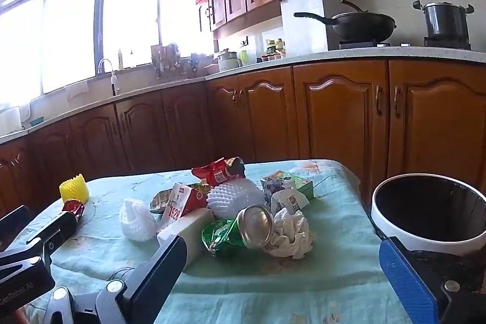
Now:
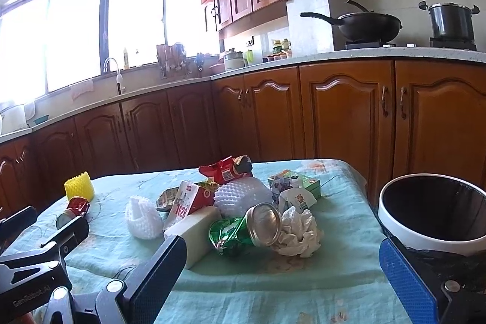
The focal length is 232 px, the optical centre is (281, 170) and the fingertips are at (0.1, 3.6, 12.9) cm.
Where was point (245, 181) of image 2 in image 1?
[237, 182]
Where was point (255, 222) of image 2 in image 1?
[246, 223]
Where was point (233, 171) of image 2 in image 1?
[226, 172]
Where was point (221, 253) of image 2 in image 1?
[213, 255]
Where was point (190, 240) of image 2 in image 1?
[187, 241]
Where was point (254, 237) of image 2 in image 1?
[245, 238]
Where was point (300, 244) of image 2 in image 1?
[292, 245]
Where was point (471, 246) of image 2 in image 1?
[465, 246]
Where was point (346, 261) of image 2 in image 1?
[338, 262]
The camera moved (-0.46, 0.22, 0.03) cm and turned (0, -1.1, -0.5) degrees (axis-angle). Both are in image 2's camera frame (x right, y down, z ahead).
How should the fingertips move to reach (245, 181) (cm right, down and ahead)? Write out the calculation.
In image 1: (237, 182)
Lens distortion: small
Corrected for the turn = (237, 182) rotated by (0, 1.1, 0.5) degrees = (241, 182)
Shift in x = 241 − 245 = -4 px, too small to triangulate
Estimated depth ≈ 34.0 cm
Right of the camera = (x − centre x) × depth / focal length = (245 − 281) × 34.0 / 232 = -5.3 cm
Down from the camera = (y − centre y) × depth / focal length = (181 − 170) × 34.0 / 232 = 1.6 cm
Offset = (right, down, depth) − fingertips = (-5.3, 1.6, 34.0) − (0.1, 3.6, 12.9) = (-5.4, -2.0, 21.1) cm
Is that point where the fingertips would close? no
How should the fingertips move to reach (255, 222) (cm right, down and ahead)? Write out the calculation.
In image 1: (246, 223)
Lens distortion: small
Corrected for the turn = (246, 223) rotated by (0, 1.1, 0.5) degrees = (250, 223)
Shift in x = 250 − 255 = -5 px, too small to triangulate
Estimated depth ≈ 23.0 cm
Right of the camera = (x − centre x) × depth / focal length = (255 − 281) × 23.0 / 232 = -2.6 cm
Down from the camera = (y − centre y) × depth / focal length = (222 − 170) × 23.0 / 232 = 5.2 cm
Offset = (right, down, depth) − fingertips = (-2.6, 5.2, 23.0) − (0.1, 3.6, 12.9) = (-2.7, 1.6, 10.1) cm
Is that point where the fingertips would close? no
